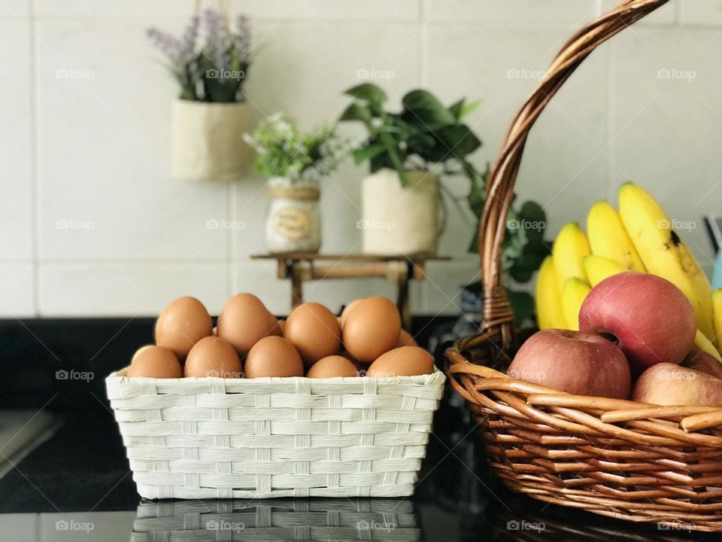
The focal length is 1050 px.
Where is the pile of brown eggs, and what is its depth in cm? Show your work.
Pixel: (281, 341)
Opposite edges: (134, 354), (428, 352)
Size in the image = sqrt((428 - 134)**2 + (354 - 352)**2) = 294 px
Actual size ~ 21.5 cm
Depth = focal length * actual size / size in the image = 1050 * 21.5 / 294 = 76.8 cm
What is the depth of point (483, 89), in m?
1.065
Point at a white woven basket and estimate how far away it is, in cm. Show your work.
Pixel: (274, 436)
Opposite edges: (120, 433), (427, 436)
Size in the image = sqrt((427 - 120)**2 + (436 - 433)**2) = 307 px
Actual size ~ 21.3 cm
Depth = focal length * actual size / size in the image = 1050 * 21.3 / 307 = 72.9 cm
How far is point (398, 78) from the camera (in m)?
1.061
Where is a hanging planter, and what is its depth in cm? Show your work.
Pixel: (210, 97)
Opposite edges: (207, 10), (211, 180)
Size in the image = sqrt((211 - 207)**2 + (180 - 10)**2) = 170 px
Actual size ~ 16.6 cm
Depth = focal length * actual size / size in the image = 1050 * 16.6 / 170 = 102.5 cm
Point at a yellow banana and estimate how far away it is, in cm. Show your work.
Pixel: (664, 250)
Opposite edges: (622, 185), (712, 336)
Size in the image = sqrt((712 - 622)**2 + (336 - 185)**2) = 176 px
Actual size ~ 14.4 cm
Depth = focal length * actual size / size in the image = 1050 * 14.4 / 176 = 85.9 cm
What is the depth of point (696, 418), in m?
0.652
